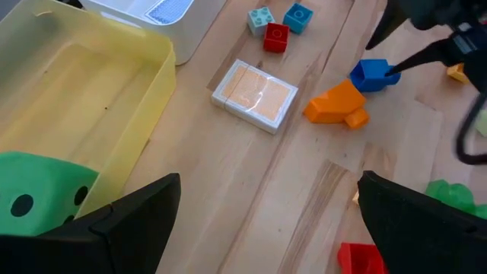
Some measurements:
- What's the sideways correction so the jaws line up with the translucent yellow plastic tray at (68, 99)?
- I'd say 9.2 inches to the left.
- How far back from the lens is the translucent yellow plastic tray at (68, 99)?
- It's 12.1 inches away.
